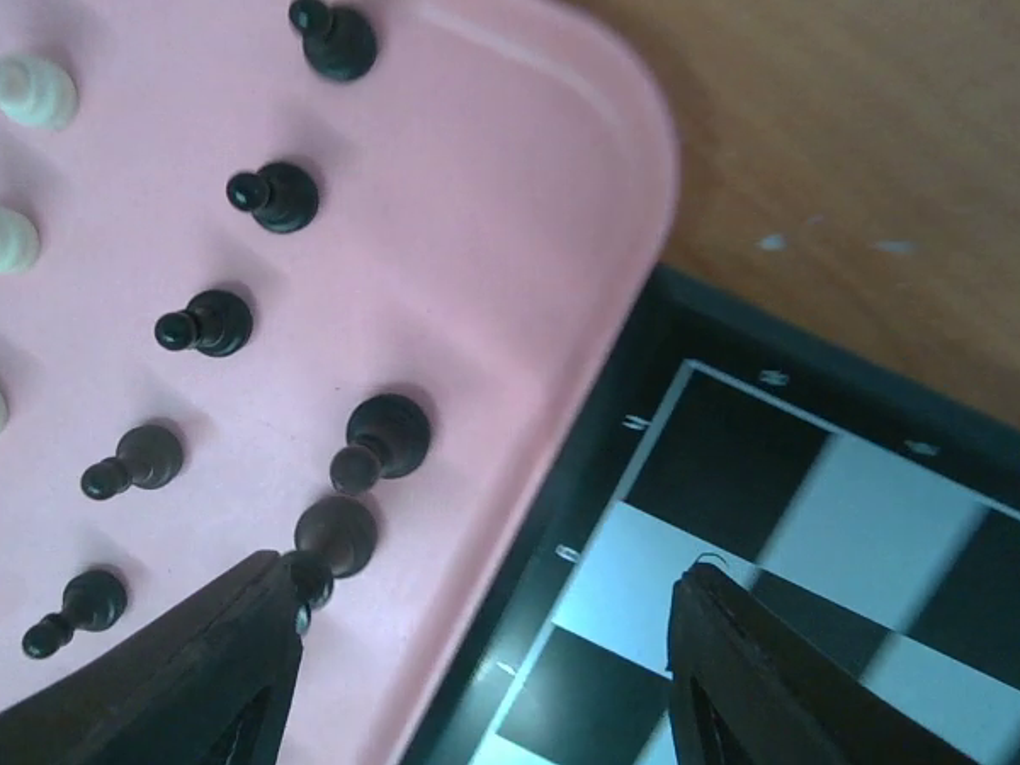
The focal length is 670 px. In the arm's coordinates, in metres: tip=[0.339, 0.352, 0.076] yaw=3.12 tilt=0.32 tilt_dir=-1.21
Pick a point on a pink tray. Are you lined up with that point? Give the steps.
Pink tray: pixel (498, 165)
Spot straight below the gripper: (519, 483)
Error right in the picture ≈ -0.006 m
Error up in the picture ≈ 0.067 m
Picture right, in the arm's axes = (cos(yaw), sin(yaw)) = (cos(3.12), sin(3.12)) = (-1.000, 0.022)
Picture up, in the arm's axes = (-sin(yaw), cos(yaw)) = (-0.022, -1.000)
Move = error right × picture right + error up × picture up = -0.006 × (-1.000, 0.022) + 0.067 × (-0.022, -1.000) = (0.005, -0.067) m
Target = tip + move = (0.339, 0.352) + (0.005, -0.067) = (0.344, 0.285) m
Length of the move = √(0.005² + (-0.067)²) = 0.067 m
Lined up (within 0.02 m)? 0.067 ≥ 0.02, so no
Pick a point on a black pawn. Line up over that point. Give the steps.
Black pawn: pixel (94, 599)
Spot straight below the gripper: (519, 483)
Error right in the picture ≈ -0.108 m
Error up in the picture ≈ -0.038 m
Picture right, in the arm's axes = (cos(yaw), sin(yaw)) = (cos(3.12), sin(3.12)) = (-1.000, 0.022)
Picture up, in the arm's axes = (-sin(yaw), cos(yaw)) = (-0.022, -1.000)
Move = error right × picture right + error up × picture up = -0.108 × (-1.000, 0.022) + (-0.038) × (-0.022, -1.000) = (0.109, 0.036) m
Target = tip + move = (0.339, 0.352) + (0.109, 0.036) = (0.448, 0.388) m
Length of the move = √(0.109² + 0.036²) = 0.115 m
Lined up before moving (within 0.02 m)? 0.115 ≥ 0.02, so no
